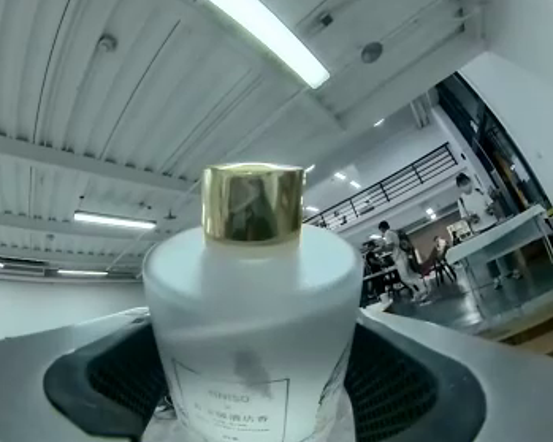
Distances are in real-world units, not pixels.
Between the spot at pixel 73,160 and the spot at pixel 168,114, the distance is 4 ft.
The range from the camera to the spot at pixel 265,89 is 7 ft.
Looking through the camera, the spot at pixel 273,76 is about 6 ft away.
